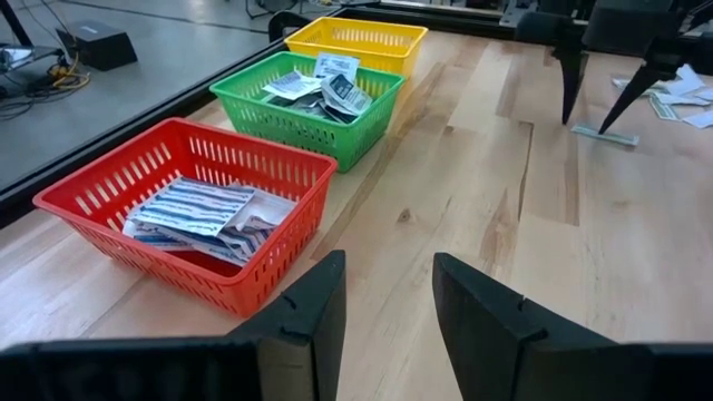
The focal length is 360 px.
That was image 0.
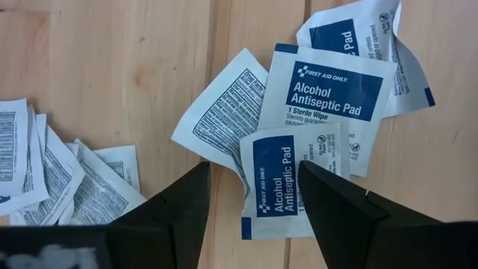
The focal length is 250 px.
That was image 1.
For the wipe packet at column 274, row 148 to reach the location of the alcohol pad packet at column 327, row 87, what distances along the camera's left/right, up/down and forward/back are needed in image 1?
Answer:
right: 0.9 inches, then up: 1.0 inches, then back: 0.1 inches
